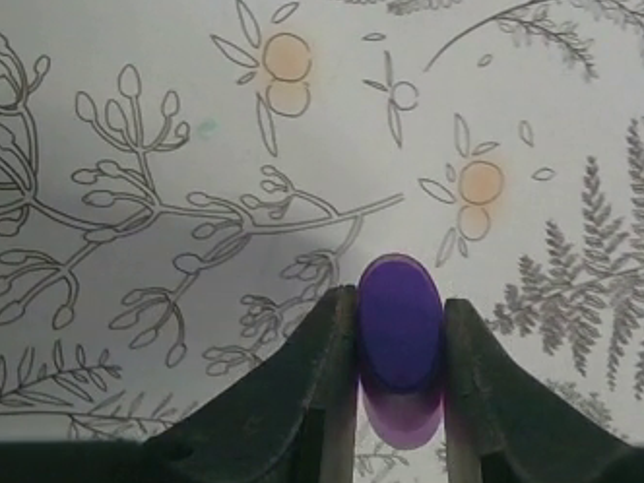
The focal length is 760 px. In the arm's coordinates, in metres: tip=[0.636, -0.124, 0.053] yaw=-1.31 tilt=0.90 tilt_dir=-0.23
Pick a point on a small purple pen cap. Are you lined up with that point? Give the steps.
Small purple pen cap: at (400, 322)
Spot straight below the gripper: (338, 286)
Offset right in the picture ≈ -0.011 m (measured parallel to the ground, though from here the point appears right of the landing spot)
Offset up in the picture ≈ 0.004 m
Picture right, in the arm's axes = (cos(yaw), sin(yaw)) = (cos(-1.31), sin(-1.31)) = (0.258, -0.966)
Picture up, in the arm's axes = (-sin(yaw), cos(yaw)) = (0.966, 0.258)
Move = offset right * picture right + offset up * picture up = -0.011 * (0.258, -0.966) + 0.004 * (0.966, 0.258) = (0.001, 0.012) m
Goal = tip + move = (0.636, -0.124) + (0.001, 0.012) = (0.637, -0.112) m
Distance to move = sqrt(0.001^2 + 0.012^2) = 0.012 m
Lined up (within 0.02 m)? 0.012 < 0.02, so yes
